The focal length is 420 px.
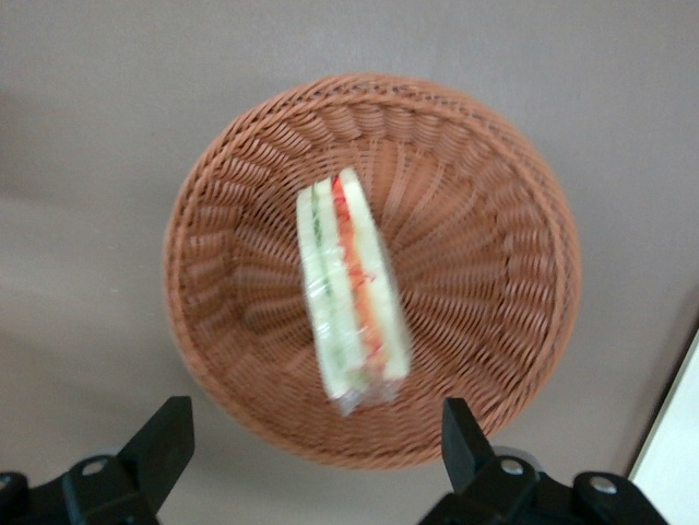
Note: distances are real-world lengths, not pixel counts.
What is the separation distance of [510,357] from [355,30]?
0.267 meters

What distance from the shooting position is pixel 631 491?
9.4 cm

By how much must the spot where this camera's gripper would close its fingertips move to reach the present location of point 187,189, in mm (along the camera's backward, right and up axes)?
(-119, -98, 105)

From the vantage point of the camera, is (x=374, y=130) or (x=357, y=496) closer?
(x=374, y=130)

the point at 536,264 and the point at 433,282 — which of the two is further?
the point at 433,282

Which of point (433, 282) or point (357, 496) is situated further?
point (357, 496)

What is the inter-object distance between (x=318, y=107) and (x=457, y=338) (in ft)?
0.682

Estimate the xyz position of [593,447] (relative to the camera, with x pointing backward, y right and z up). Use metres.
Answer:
(-0.384, 0.220, -0.164)

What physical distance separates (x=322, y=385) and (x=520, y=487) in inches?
11.18

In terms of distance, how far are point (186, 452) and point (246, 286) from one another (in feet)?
0.692

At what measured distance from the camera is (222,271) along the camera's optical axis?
1.101 ft

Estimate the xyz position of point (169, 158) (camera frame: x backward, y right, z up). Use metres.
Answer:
(-0.332, -0.144, 0.087)

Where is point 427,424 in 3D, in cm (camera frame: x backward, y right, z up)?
(-34.5, 6.1, -12.8)

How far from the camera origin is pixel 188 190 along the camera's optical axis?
11.14 inches

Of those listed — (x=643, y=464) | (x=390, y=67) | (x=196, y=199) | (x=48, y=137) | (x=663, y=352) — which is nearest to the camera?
(x=196, y=199)

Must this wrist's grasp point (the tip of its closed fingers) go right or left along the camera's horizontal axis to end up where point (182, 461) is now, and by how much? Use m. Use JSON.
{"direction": "left", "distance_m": 0.045}

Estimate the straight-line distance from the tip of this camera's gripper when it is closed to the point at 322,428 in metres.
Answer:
0.206

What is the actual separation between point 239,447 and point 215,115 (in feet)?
0.984

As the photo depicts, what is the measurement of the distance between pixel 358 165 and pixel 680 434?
0.368 m

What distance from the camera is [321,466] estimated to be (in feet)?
1.330

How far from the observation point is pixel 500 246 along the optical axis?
326 millimetres

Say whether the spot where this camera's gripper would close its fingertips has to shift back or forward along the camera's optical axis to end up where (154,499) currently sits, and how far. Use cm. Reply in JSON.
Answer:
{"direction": "back", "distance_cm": 4.3}

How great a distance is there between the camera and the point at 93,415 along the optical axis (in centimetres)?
40.3

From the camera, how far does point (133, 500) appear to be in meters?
0.087

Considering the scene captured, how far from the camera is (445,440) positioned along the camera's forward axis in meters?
0.142

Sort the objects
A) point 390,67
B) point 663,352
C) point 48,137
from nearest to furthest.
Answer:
1. point 390,67
2. point 48,137
3. point 663,352

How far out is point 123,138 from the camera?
0.329m
